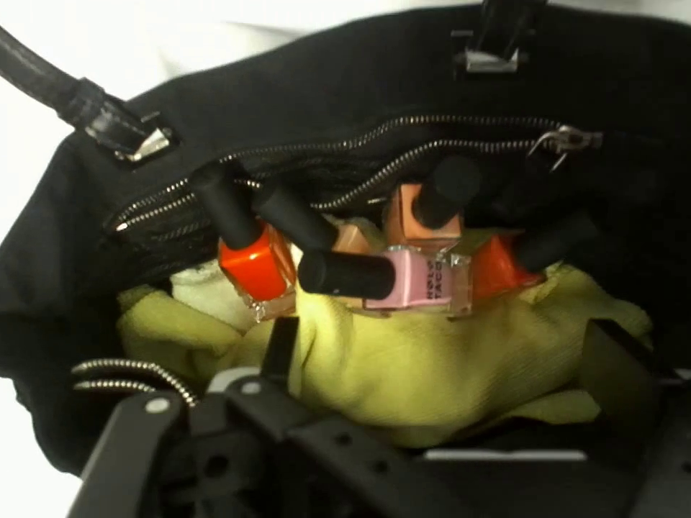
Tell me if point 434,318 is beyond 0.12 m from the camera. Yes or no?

Yes

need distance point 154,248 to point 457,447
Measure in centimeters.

17 cm

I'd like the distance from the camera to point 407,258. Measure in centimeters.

21 cm

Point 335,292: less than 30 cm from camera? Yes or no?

Yes

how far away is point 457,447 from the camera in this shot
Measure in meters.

0.25 m

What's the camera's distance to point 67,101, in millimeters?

173 mm

